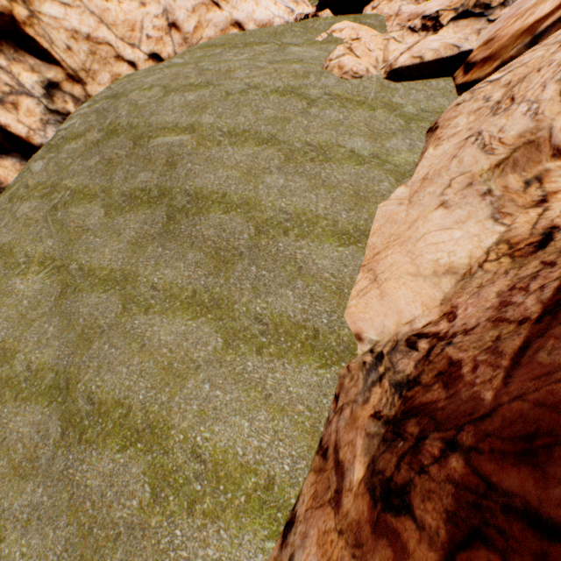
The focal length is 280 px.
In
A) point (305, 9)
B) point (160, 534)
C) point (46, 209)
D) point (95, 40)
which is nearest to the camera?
point (160, 534)

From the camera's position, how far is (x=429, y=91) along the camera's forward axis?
34.5 feet

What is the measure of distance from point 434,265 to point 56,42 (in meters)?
21.1

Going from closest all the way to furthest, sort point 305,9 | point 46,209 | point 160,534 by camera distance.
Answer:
point 160,534 < point 46,209 < point 305,9

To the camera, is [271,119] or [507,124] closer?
[507,124]

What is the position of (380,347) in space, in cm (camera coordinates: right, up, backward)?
(203, -135, -566)

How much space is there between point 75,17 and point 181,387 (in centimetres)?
2066

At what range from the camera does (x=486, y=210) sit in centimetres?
577

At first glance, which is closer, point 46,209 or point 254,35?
point 46,209

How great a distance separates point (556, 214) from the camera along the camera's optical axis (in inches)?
186

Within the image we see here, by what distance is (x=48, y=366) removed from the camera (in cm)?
781

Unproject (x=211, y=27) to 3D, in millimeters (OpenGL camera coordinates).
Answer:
(-4561, 16763, -18594)

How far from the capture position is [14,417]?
7.25 metres

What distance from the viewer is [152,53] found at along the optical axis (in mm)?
17688

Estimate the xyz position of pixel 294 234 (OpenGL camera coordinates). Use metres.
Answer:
(0.39, 1.24, -7.56)

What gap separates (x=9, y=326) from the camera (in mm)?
8891

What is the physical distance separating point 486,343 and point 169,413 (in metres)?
5.74

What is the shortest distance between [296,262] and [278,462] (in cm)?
435

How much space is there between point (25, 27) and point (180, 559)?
22166 mm

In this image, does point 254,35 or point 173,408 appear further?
point 254,35

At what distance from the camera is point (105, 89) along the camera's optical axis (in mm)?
16156

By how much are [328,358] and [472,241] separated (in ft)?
12.7

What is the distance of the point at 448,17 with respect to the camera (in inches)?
447
